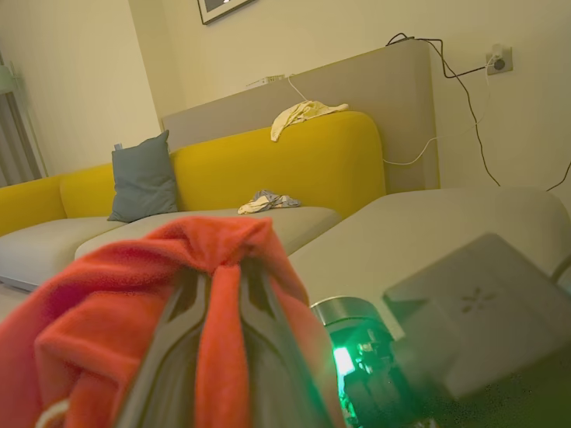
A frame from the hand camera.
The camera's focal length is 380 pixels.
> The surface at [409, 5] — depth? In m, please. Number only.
1.7
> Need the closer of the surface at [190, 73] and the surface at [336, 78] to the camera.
surface at [336, 78]
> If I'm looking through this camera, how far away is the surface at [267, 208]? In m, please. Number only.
1.5
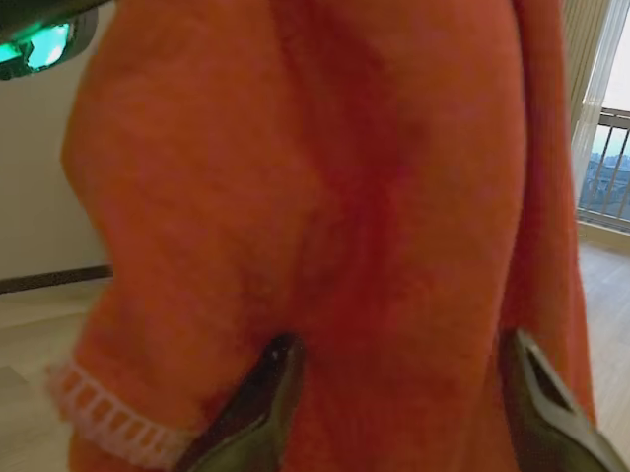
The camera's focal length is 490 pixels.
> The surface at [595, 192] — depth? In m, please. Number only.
3.6
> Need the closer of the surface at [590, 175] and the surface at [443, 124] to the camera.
surface at [443, 124]
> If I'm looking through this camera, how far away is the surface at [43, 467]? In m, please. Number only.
0.8
